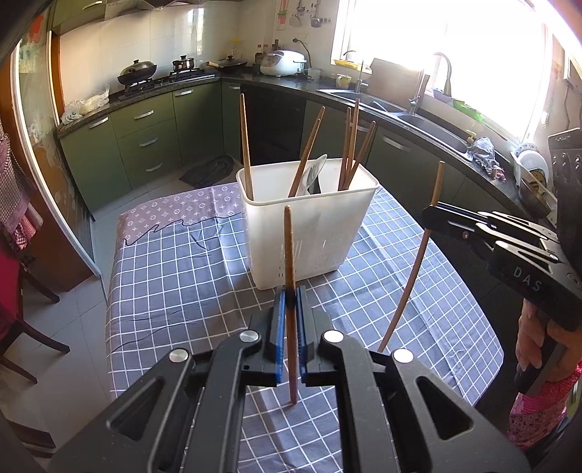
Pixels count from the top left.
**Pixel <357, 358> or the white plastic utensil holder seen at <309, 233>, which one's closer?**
Pixel <357, 358>, I think.

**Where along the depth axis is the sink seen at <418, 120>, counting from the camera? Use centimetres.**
Looks like 92.6 centimetres.

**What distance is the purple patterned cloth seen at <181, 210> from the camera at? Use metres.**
Approximately 0.396 metres.

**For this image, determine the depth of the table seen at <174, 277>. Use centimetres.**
Estimated at 30.0 centimetres.

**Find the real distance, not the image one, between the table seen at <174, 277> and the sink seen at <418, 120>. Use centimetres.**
Just about 126.7 centimetres.

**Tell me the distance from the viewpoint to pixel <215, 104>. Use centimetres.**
146.3 centimetres or so.

